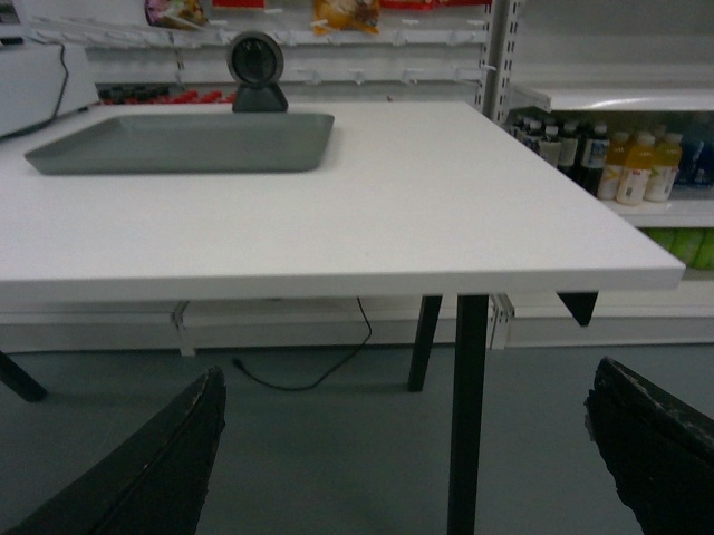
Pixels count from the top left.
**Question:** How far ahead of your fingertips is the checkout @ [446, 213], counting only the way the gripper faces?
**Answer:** 34.8 centimeters

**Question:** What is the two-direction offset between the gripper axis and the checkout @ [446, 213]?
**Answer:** right by 6.6 centimeters and down by 10.2 centimeters

